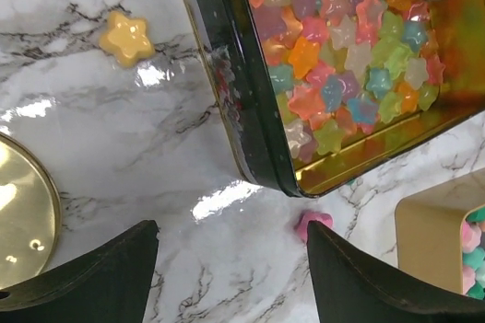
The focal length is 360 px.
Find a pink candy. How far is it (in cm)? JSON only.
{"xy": [469, 231], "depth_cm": 27.9}
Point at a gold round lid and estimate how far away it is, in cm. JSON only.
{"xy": [3, 198], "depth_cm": 14.8}
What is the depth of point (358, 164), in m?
0.190
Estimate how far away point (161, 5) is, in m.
0.175
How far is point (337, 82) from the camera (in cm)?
21.7
